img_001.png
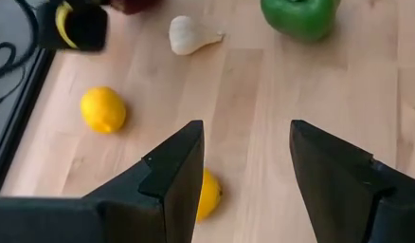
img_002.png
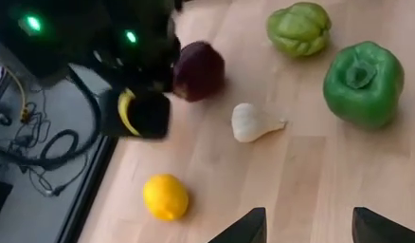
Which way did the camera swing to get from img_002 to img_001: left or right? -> right
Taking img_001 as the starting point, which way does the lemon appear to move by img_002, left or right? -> right
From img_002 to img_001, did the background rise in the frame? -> yes
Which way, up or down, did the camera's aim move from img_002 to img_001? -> down
